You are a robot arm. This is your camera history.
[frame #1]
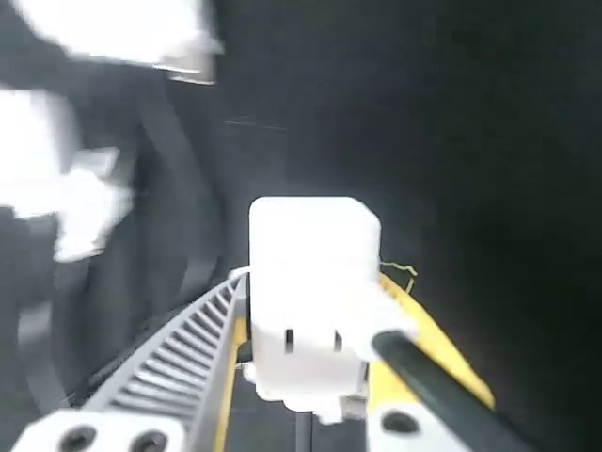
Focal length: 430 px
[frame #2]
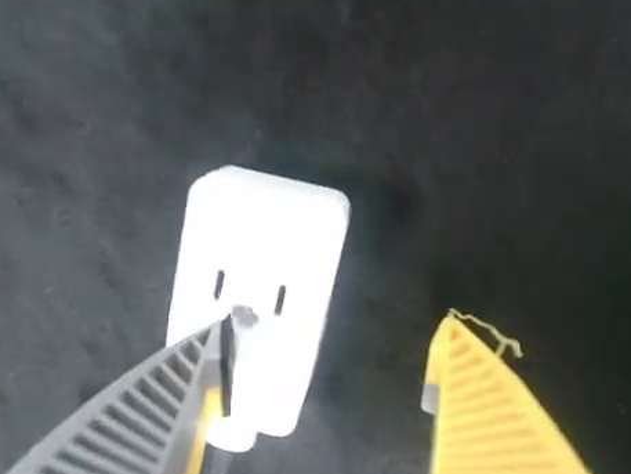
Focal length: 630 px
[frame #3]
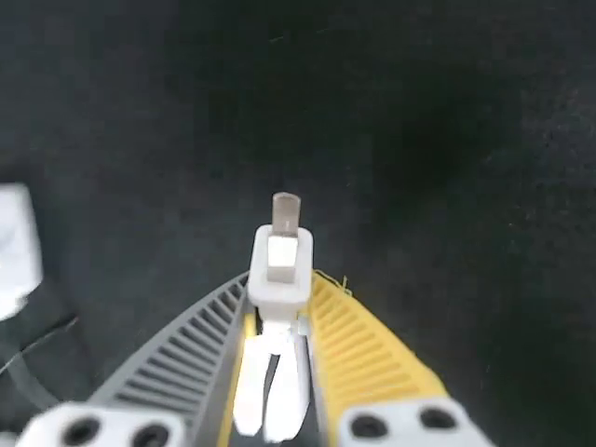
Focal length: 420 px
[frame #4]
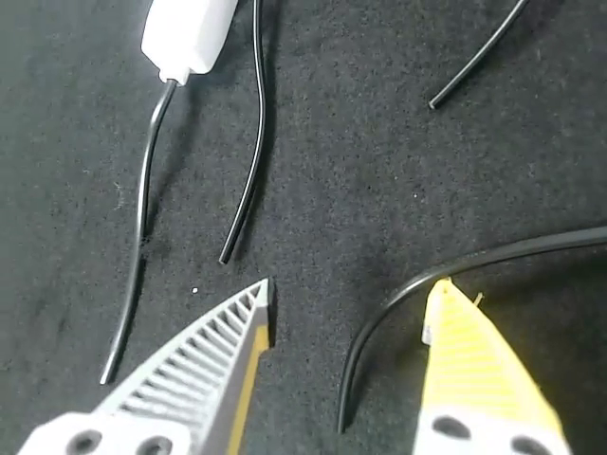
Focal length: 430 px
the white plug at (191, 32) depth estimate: 17.6 centimetres
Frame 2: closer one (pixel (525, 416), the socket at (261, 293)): Pixel (525, 416)
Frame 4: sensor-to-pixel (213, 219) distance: 17.5 centimetres
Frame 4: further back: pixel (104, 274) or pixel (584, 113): Pixel (104, 274)
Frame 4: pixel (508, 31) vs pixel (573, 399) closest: Pixel (573, 399)
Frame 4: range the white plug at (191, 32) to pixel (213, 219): 7.6 centimetres
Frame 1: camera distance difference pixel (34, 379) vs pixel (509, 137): 6.5 centimetres
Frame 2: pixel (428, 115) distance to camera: 13.0 centimetres
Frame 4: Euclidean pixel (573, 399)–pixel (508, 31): 11.8 centimetres
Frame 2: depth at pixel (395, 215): 13.5 centimetres
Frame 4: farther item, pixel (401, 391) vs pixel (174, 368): Pixel (401, 391)
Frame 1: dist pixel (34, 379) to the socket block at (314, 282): 20.5 centimetres
